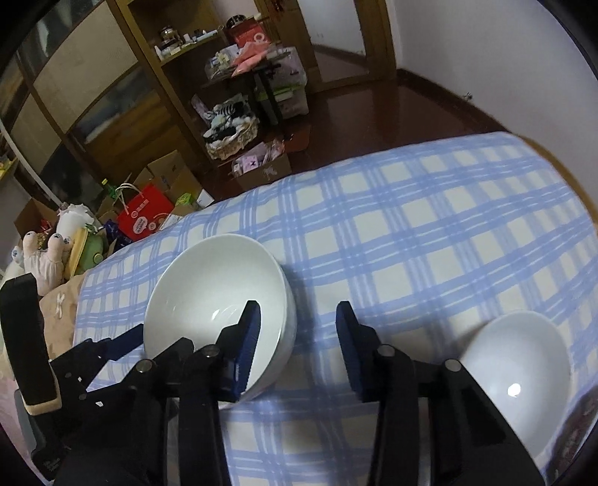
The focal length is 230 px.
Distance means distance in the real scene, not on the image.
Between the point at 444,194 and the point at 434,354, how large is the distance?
0.152m

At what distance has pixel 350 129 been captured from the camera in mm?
1098

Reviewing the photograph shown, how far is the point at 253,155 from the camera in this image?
942 millimetres

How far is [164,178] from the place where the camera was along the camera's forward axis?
2.738 feet

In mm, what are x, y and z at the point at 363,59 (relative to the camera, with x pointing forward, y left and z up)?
(1304, -506, 1483)

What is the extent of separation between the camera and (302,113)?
1240 millimetres

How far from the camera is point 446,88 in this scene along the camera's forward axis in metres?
0.993

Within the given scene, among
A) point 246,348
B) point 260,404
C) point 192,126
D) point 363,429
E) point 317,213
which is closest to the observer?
point 246,348

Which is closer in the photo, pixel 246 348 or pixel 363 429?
pixel 246 348

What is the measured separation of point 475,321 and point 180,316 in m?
0.249

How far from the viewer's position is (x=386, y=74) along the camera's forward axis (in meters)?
1.361

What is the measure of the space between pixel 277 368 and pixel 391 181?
0.204 metres

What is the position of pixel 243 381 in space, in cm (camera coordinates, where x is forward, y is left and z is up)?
(7.5, 2.1, -5.1)

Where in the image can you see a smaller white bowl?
[519, 366]

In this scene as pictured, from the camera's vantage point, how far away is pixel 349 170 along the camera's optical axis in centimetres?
24.7

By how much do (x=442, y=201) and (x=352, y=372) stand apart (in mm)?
190

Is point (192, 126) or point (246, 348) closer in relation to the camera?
point (246, 348)

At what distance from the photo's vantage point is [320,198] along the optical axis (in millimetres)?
238
